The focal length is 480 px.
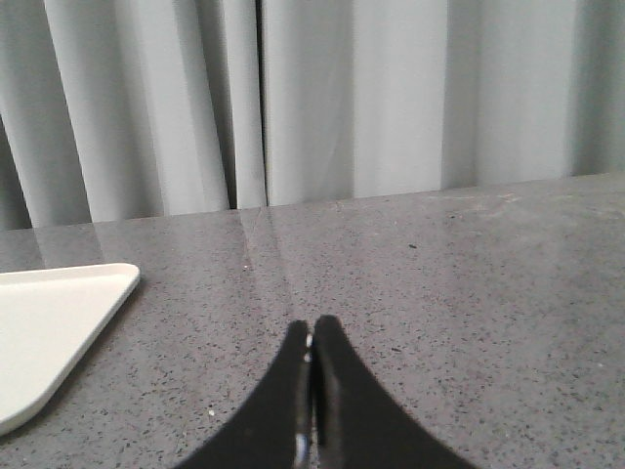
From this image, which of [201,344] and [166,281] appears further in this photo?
[166,281]

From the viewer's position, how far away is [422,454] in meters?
0.062

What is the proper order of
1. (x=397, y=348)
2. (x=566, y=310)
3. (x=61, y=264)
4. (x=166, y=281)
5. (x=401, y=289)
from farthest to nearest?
(x=61, y=264) → (x=166, y=281) → (x=401, y=289) → (x=566, y=310) → (x=397, y=348)

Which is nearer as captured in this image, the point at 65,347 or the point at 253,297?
the point at 65,347

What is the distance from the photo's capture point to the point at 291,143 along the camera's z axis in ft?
2.065

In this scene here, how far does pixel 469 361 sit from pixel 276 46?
44.5 centimetres

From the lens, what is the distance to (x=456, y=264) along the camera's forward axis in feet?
1.379

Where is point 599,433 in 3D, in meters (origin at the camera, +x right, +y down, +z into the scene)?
(0.137, 0.099, 0.228)

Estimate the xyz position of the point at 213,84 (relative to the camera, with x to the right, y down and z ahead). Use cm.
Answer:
(-12.4, -17.9, 62.5)

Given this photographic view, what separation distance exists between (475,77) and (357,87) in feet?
0.512

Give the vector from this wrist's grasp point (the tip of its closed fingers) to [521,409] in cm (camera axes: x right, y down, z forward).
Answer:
(10.5, 6.3, 13.1)

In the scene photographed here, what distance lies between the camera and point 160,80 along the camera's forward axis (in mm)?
607

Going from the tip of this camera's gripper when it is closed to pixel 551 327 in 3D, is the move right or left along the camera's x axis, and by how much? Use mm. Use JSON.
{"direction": "right", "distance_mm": 154}

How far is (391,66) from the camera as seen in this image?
624 mm

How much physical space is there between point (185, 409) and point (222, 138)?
0.435 metres

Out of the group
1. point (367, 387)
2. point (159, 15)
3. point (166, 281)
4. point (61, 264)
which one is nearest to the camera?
point (367, 387)

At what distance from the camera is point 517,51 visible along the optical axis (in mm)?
626

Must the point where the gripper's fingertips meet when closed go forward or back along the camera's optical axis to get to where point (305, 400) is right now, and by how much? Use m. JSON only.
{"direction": "back", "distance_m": 0.038}

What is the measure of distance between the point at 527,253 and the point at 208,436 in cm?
31.4

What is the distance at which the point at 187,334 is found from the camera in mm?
350

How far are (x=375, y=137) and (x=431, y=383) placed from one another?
0.442 metres

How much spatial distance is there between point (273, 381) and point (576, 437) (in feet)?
0.680

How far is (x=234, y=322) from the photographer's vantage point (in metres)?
0.359

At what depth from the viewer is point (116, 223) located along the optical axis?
0.643 metres

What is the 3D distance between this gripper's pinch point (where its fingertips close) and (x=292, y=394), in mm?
37

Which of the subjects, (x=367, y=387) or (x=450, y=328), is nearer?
(x=367, y=387)

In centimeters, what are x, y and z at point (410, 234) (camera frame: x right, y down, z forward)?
(10.6, 1.1, 50.2)
